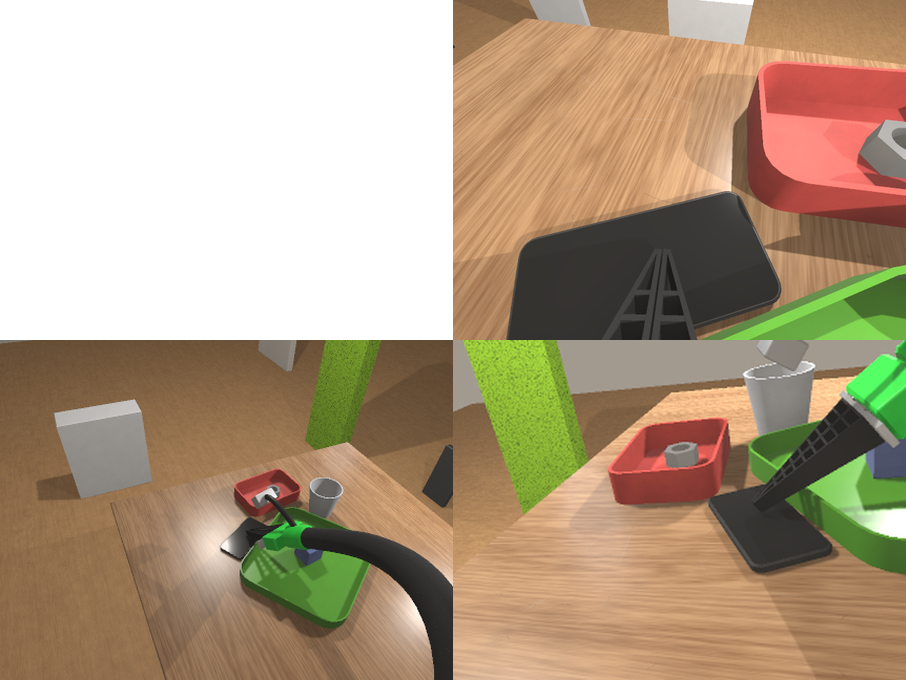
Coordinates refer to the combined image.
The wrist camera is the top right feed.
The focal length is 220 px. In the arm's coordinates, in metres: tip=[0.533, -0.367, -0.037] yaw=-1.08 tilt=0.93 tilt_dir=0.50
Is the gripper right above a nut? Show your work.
Nut: pixel (887, 149)
Where the gripper would land if it went straight down: (663, 260)
Offset right in the picture ≈ 0.155 m
Offset up in the picture ≈ 0.075 m
Picture right, in the arm's axes = (cos(yaw), sin(yaw)) = (cos(-1.08), sin(-1.08)) = (0.471, -0.882)
Picture up, in the arm's axes = (-sin(yaw), cos(yaw)) = (0.882, 0.471)
Move = offset right × picture right + offset up × picture up = 0.155 × (0.471, -0.882) + 0.075 × (0.882, 0.471) = (0.139, -0.101) m
New position = tip + move = (0.533, -0.367) + (0.139, -0.101) = (0.672, -0.468) m
Length of the move = √(0.139² + (-0.101)²) = 0.172 m
Lined up (within 0.02 m)? 0.172 ≥ 0.02, so no
